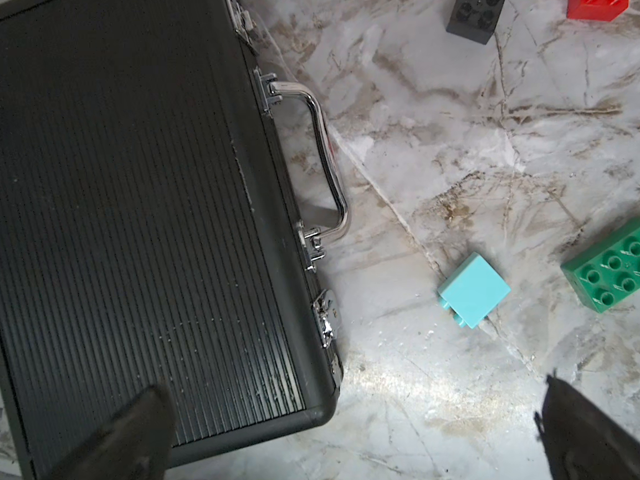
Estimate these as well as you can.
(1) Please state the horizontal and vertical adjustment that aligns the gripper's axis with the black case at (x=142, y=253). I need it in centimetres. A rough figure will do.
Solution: 13cm to the left, 5cm down
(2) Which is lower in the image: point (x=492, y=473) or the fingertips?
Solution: point (x=492, y=473)
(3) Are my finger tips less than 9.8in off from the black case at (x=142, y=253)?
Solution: yes
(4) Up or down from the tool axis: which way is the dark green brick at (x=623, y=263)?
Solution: down
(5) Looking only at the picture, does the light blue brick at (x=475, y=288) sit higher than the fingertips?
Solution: yes
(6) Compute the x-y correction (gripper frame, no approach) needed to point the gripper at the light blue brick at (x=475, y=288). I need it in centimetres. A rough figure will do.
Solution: 8cm to the right, 9cm down
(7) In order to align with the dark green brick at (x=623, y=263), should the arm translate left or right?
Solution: right
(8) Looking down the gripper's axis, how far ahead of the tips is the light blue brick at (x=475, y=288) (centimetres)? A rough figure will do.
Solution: 14cm
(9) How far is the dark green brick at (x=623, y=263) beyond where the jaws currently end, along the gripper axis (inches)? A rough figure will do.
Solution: 5in
